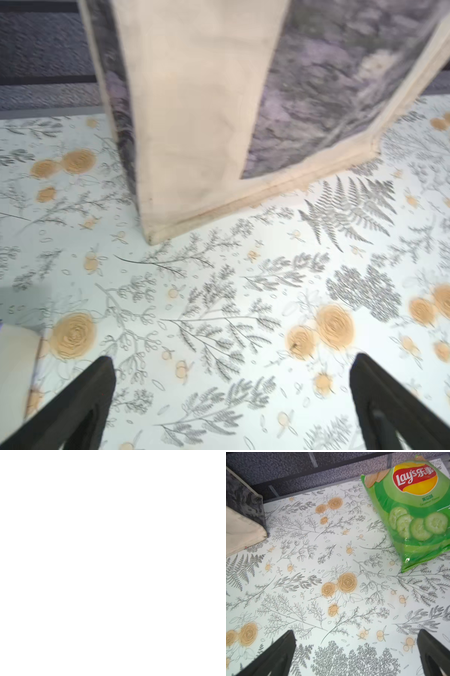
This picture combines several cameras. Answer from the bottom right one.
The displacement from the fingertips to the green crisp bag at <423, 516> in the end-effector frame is 11.3 centimeters right, 6.2 centimeters up and 16.0 centimeters forward.
